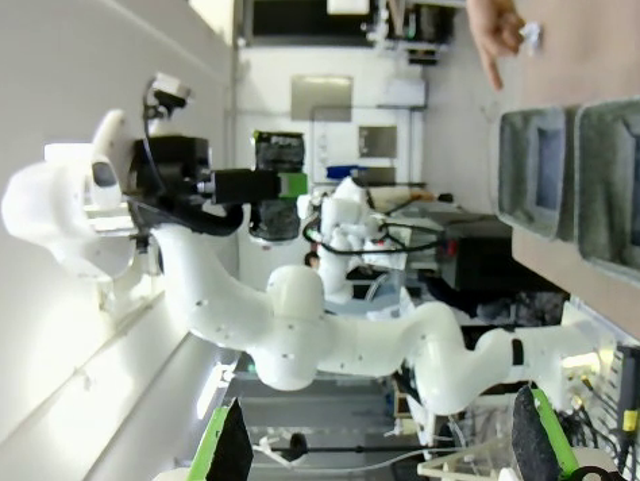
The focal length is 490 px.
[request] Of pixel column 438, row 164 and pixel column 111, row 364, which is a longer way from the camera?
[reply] pixel column 438, row 164
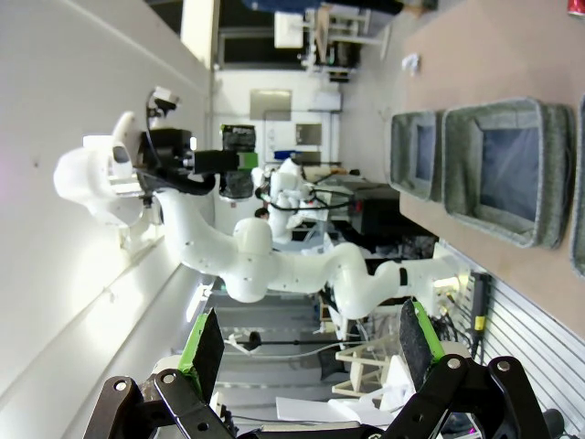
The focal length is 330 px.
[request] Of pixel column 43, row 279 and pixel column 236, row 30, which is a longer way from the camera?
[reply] pixel column 236, row 30
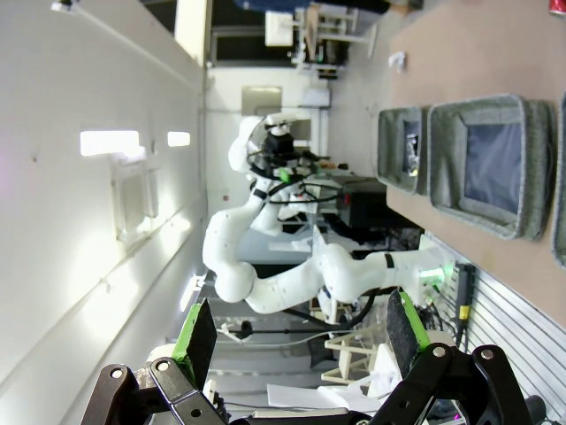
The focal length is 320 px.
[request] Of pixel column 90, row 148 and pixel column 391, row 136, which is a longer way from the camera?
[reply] pixel column 90, row 148
